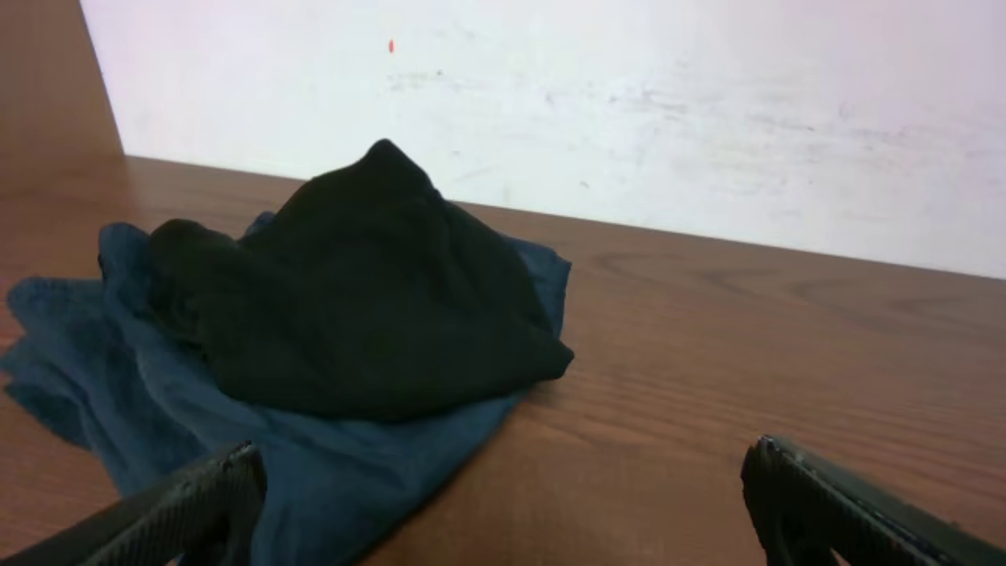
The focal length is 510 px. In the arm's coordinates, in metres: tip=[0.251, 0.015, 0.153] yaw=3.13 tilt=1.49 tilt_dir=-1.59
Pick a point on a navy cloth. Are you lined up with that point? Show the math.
Navy cloth: at (113, 384)
Going straight down, the gripper lands: below the picture
Offset right in the picture ~ -0.181 m
Offset up in the picture ~ 0.124 m
Picture right, in the arm's axes = (cos(yaw), sin(yaw)) = (cos(3.13), sin(3.13)) = (-1.000, 0.012)
Picture up, in the arm's axes = (-sin(yaw), cos(yaw)) = (-0.012, -1.000)
Move = offset right * picture right + offset up * picture up = -0.181 * (-1.000, 0.012) + 0.124 * (-0.012, -1.000) = (0.180, -0.126) m
Target = tip + move = (0.251, 0.015) + (0.180, -0.126) = (0.431, -0.111) m
Distance to move = sqrt(0.180**2 + (-0.126)**2) = 0.220 m
Lined up (within 0.02 m)? 0.220 >= 0.02, so no
